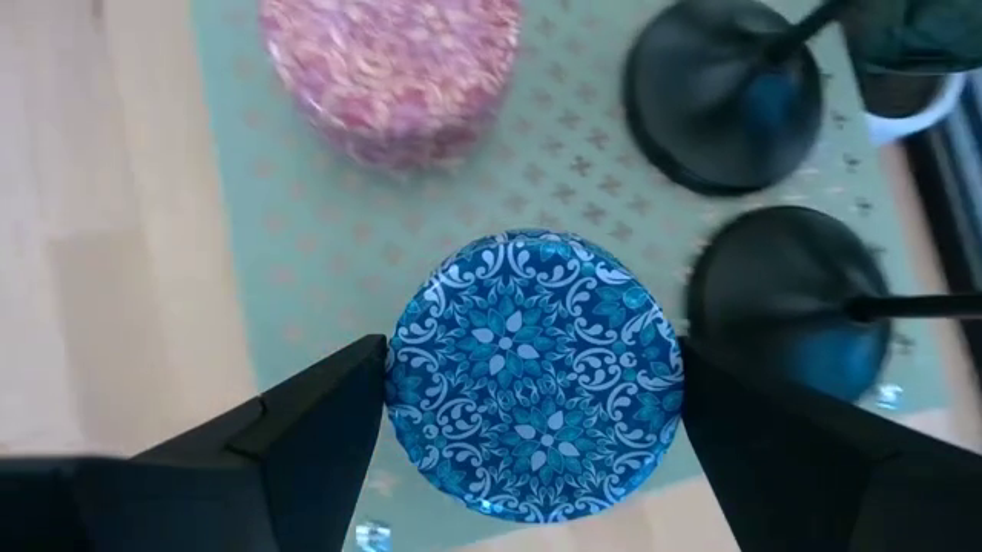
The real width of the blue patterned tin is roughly 58 millimetres.
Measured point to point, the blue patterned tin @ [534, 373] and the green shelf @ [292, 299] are 79 millimetres apart.
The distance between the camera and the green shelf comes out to 141 millimetres.
